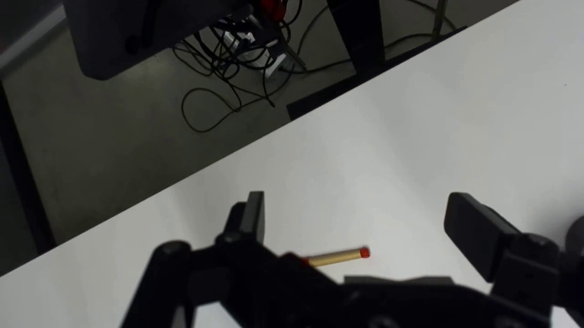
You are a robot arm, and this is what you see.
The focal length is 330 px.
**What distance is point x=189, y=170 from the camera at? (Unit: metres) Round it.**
1.49 metres

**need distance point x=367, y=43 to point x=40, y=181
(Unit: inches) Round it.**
73 inches

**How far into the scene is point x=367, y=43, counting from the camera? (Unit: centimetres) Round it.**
75 centimetres

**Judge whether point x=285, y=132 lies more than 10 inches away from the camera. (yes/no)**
Yes

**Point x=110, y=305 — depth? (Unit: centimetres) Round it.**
62 centimetres

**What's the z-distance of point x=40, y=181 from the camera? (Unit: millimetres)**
1778 millimetres

